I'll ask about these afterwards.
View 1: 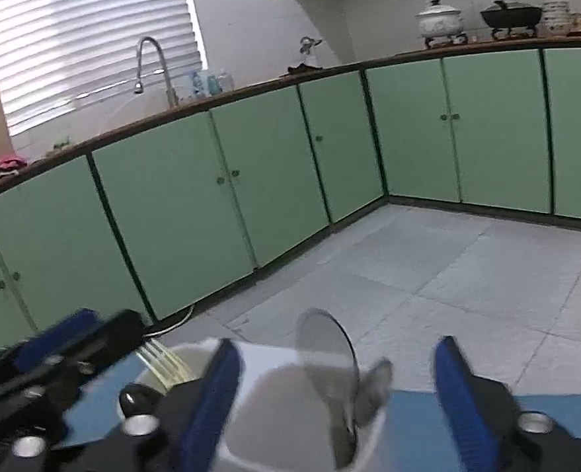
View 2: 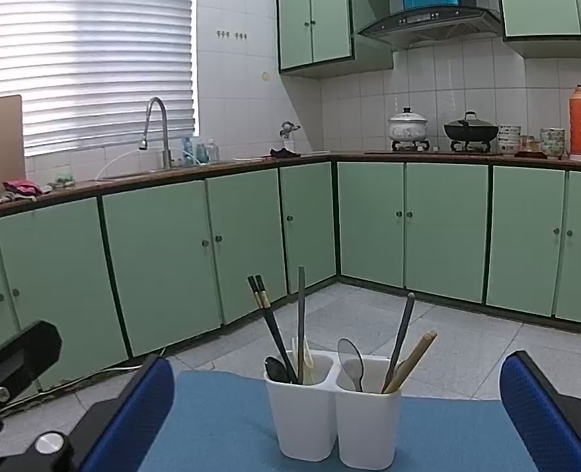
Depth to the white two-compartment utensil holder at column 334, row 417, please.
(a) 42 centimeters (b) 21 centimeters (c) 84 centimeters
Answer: a
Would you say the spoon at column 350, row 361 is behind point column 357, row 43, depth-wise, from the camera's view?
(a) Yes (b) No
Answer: b
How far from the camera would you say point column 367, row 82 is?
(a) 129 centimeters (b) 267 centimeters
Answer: b
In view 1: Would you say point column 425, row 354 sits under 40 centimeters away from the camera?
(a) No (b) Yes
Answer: a
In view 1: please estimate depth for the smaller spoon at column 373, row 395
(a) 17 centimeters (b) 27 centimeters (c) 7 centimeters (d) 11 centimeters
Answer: a
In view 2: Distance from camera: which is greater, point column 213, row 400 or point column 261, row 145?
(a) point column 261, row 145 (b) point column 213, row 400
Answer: a
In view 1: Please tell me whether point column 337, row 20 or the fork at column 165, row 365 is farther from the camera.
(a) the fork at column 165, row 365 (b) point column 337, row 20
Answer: b
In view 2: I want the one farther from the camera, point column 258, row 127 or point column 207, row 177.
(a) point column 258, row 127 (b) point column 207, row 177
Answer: a
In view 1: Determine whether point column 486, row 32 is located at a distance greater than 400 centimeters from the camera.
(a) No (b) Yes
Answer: a
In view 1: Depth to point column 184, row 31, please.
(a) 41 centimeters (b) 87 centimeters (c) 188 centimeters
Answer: c
